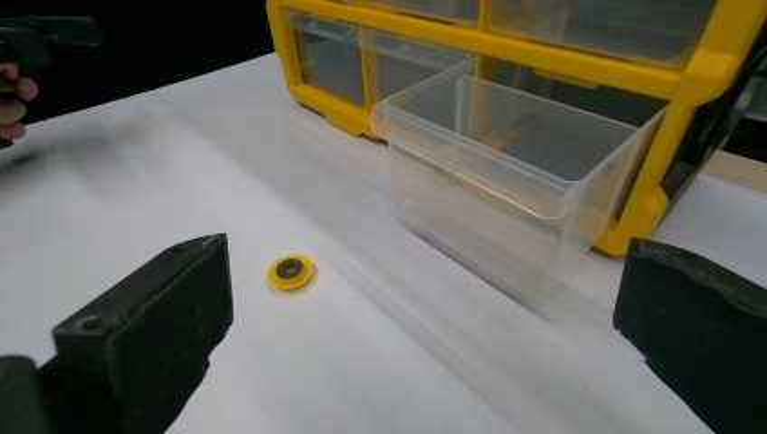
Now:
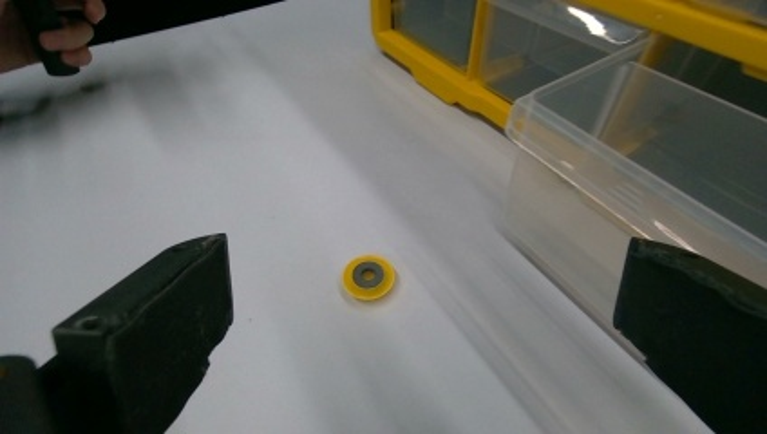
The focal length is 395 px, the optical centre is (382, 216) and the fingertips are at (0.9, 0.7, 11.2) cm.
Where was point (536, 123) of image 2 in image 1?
[398, 123]
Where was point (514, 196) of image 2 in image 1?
[398, 187]
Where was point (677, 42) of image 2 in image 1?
[495, 60]
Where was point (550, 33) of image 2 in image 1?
[425, 69]
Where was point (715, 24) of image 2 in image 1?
[509, 43]
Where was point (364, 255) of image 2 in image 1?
[285, 255]
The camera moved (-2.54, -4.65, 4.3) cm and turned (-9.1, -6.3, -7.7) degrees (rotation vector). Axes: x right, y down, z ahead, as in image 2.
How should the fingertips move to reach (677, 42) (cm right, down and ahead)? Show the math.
In image 1: (495, 60)
Lens distortion: small
With the camera's turn undone = (495, 60) rotated by (9.1, 6.3, 7.7) degrees = (582, -5)
Disparity in x = 582 - 677 = -95 px
Pixels from centre = 582 - 382 = 200 px
Depth = (focal length · move right - pixels from centre · move ahead) / disparity = (395 · (-2.54) - 200 · 4.3) / (-95) = (-1003.3 - 860) / (-95) = -1863.3 / (-95) = 19.6 cm
Right of the camera ≈ 14.8 cm
Down from the camera ≈ -8.8 cm
Offset = (right, down, depth) - fingertips = (14.8, -8.8, 19.6) - (0.9, 0.7, 11.2) = (13.9, -9.5, 8.4) cm
Would the fingertips close on that exact spot? no
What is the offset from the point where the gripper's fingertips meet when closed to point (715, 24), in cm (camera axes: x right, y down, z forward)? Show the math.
In image 1: (509, 43)
Lens distortion: small
With the camera's turn undone = (509, 43) rotated by (9.1, 6.3, 7.7) degrees = (603, -24)
Disparity in x = 603 - 715 = -112 px
Pixels from centre = 603 - 382 = 221 px
Depth = (focal length · move right - pixels from centre · move ahead) / disparity = (395 · (-2.54) - 221 · 4.3) / (-112) = (-1003.3 - 950.3) / (-112) = -1953.6 / (-112) = 17.4 cm
Right of the camera ≈ 14.8 cm
Down from the camera ≈ -8.6 cm
Offset = (right, down, depth) - fingertips = (14.8, -8.6, 17.4) - (0.9, 0.7, 11.2) = (13.9, -9.3, 6.2) cm
Would the fingertips close on that exact spot? no
